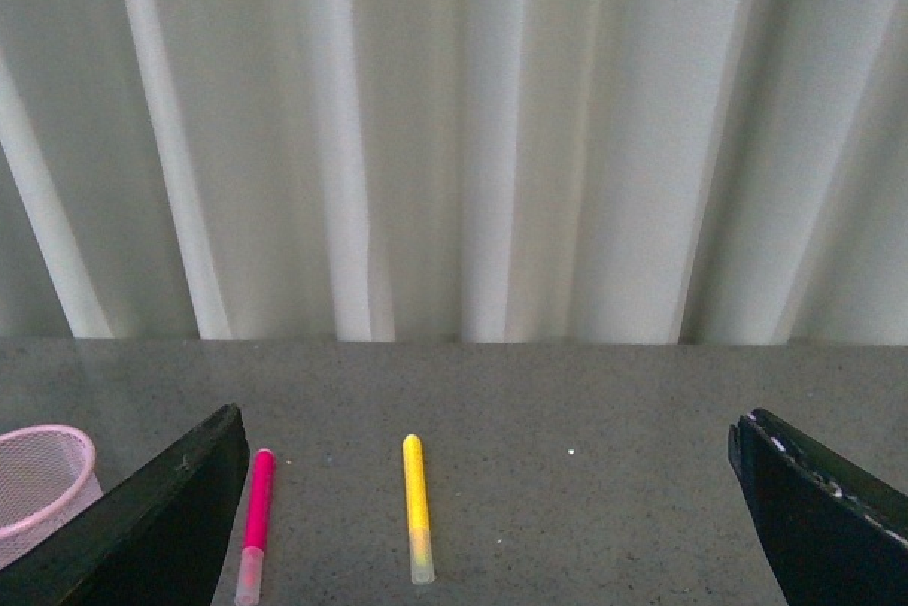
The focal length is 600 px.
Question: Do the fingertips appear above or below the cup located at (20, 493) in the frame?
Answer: above

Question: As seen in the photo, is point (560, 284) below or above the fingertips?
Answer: above

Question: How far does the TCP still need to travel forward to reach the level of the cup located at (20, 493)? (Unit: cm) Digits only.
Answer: 19.1

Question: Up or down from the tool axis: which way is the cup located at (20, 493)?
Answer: down

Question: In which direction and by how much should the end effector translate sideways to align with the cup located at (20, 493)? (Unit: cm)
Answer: left: 27.9

